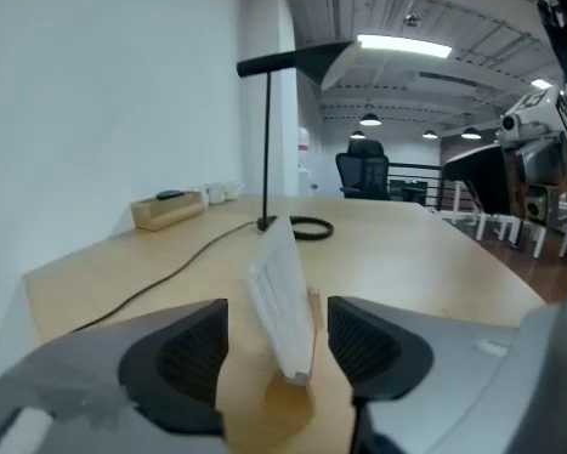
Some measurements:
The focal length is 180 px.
Is pixel (261, 43) nearer to the point the photo was taken from than pixel (333, 134)? Answer: yes
Along the viewing direction, how far away is pixel (253, 111)? Answer: about 1.120 metres
the depth at pixel (168, 163)? Answer: about 0.587 metres
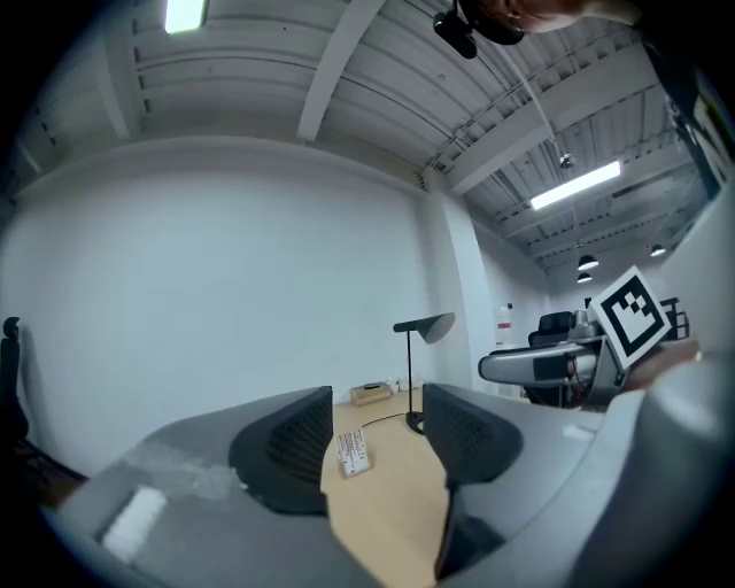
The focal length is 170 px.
Is pixel (341, 176) nearer to the point the photo was taken from than pixel (474, 240)? Answer: yes
Along the viewing direction, how far away is pixel (254, 280)? Answer: about 0.861 metres
the depth at pixel (470, 317)? Answer: about 1.339 metres
